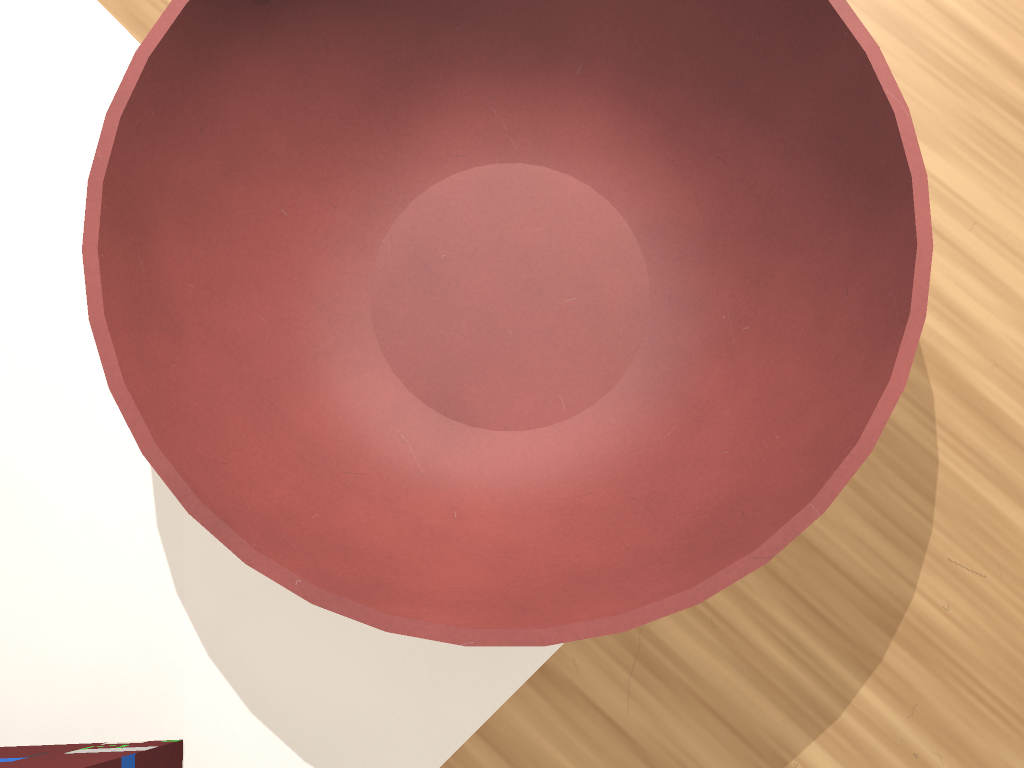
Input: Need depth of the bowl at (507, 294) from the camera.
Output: Close to 27.0 cm.
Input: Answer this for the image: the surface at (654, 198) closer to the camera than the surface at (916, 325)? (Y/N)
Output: N
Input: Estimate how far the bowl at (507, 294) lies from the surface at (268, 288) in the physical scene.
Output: 5.5 cm or so.
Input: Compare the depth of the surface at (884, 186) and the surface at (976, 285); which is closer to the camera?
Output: It looks like the surface at (884, 186) is nearer.
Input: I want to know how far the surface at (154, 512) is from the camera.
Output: 26.3 cm, roughly.
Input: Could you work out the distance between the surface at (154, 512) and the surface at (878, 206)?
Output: I'd say 17.2 cm.
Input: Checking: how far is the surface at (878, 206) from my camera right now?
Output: The surface at (878, 206) sits about 22.9 cm away.
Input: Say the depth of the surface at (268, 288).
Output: 25.9 cm, roughly.
